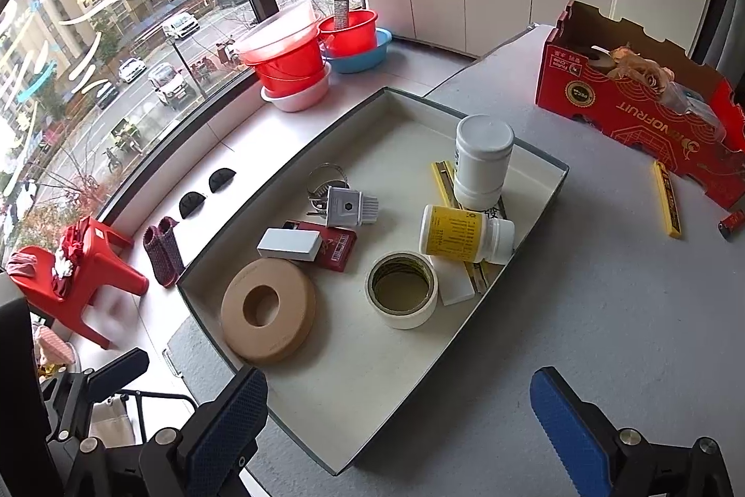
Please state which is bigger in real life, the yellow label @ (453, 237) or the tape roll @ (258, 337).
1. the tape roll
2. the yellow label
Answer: 1
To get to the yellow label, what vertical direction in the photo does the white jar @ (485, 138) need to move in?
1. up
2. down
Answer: 2
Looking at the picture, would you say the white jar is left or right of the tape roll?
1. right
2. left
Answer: 1
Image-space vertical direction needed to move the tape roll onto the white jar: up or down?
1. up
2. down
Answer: 1
